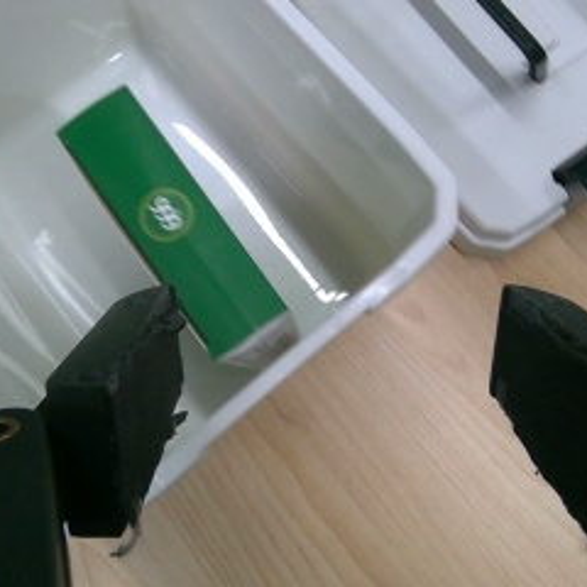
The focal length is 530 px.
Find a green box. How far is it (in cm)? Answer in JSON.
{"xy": [194, 250], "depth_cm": 15.8}
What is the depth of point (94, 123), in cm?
16.8
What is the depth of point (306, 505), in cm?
28.3
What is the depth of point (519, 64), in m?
0.30
